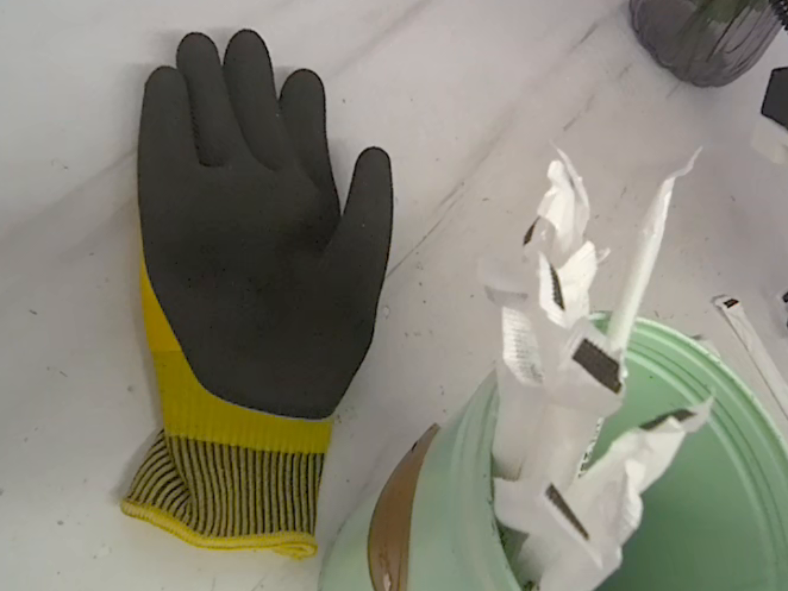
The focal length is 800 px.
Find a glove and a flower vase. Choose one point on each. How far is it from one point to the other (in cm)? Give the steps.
Glove: at (263, 268), depth ≈ 35.8 cm
Flower vase: at (699, 6), depth ≈ 54.5 cm
Offset across the image ≈ 30.6 cm
Depth offset = 54.5 - 35.8 = 18.7 cm
Straight-line distance = √(offset across the image² + depth offset²) = √(30.6² + 18.7²) = 35.9 cm
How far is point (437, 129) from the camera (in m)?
0.46
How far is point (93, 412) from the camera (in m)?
0.32
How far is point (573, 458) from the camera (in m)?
0.16
